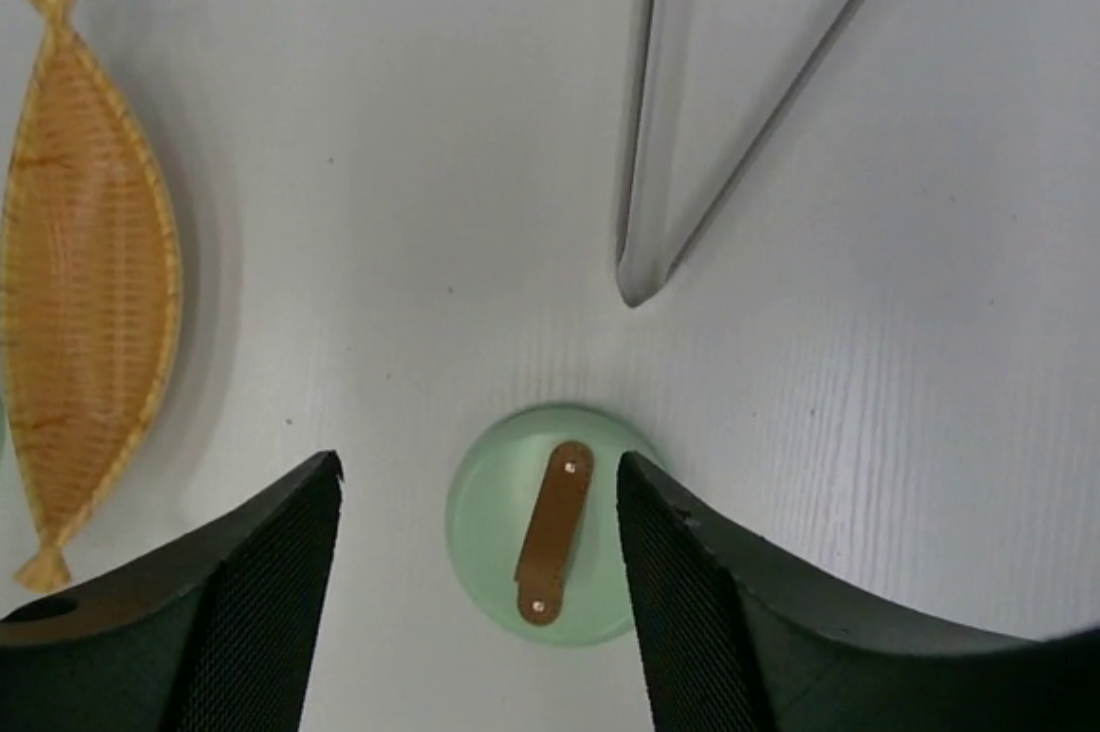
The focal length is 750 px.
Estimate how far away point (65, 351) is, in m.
0.39
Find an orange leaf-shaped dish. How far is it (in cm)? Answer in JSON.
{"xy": [90, 256], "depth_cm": 39.4}
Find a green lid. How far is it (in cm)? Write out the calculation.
Pixel: (495, 488)
Edges: (525, 636), (568, 405)
Size in the image = sqrt((568 - 525)^2 + (636 - 405)^2) = 235 px
Physical size: about 10.4 cm
Depth = focal length * physical size / size in the image = 750 * 10.4 / 235 = 33.2 cm
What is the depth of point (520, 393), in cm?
34.9
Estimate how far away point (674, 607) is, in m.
0.10
